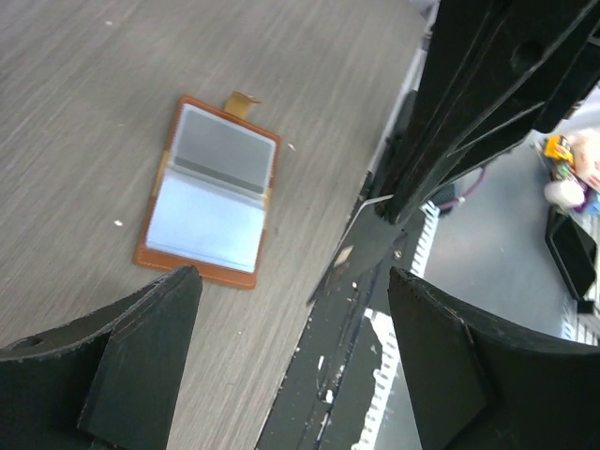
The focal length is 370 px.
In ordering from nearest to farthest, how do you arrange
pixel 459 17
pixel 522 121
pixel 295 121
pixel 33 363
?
pixel 33 363 → pixel 459 17 → pixel 522 121 → pixel 295 121

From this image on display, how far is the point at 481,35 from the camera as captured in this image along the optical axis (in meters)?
0.12

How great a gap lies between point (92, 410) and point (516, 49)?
151 mm

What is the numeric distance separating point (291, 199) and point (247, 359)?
0.519 feet

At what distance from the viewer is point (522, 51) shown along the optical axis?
11.8 centimetres

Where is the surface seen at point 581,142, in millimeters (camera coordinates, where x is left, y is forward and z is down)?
(-536, 695, -162)

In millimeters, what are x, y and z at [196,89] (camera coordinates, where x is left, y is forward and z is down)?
(97, 340, -128)

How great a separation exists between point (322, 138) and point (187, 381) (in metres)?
0.28

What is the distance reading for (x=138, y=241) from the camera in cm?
28.7

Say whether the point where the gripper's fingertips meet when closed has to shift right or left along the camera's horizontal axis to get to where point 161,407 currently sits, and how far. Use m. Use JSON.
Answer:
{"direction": "left", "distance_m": 0.036}

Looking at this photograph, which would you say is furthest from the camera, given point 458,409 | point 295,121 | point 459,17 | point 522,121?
point 295,121

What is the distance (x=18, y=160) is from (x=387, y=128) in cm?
38.8

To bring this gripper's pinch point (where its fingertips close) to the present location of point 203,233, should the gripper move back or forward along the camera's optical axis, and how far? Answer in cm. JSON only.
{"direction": "forward", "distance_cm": 16.2}

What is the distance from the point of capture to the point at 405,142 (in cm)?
15.1

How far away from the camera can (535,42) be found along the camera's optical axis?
115 millimetres

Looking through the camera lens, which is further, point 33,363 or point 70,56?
point 70,56

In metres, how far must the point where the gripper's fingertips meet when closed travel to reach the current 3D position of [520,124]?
0.12

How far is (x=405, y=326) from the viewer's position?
0.12 m

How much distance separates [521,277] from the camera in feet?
1.90

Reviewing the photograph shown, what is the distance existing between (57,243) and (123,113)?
0.12 m

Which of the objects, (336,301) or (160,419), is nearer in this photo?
(160,419)

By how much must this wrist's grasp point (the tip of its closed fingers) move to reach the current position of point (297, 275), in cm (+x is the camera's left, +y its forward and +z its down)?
(0.0, 21.3, 2.9)

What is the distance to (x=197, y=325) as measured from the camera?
30.2cm

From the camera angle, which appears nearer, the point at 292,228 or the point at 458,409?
the point at 458,409

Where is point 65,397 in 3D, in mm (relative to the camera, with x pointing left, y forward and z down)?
(39, 61, 28)

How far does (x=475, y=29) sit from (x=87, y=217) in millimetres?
272

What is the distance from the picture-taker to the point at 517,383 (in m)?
0.06
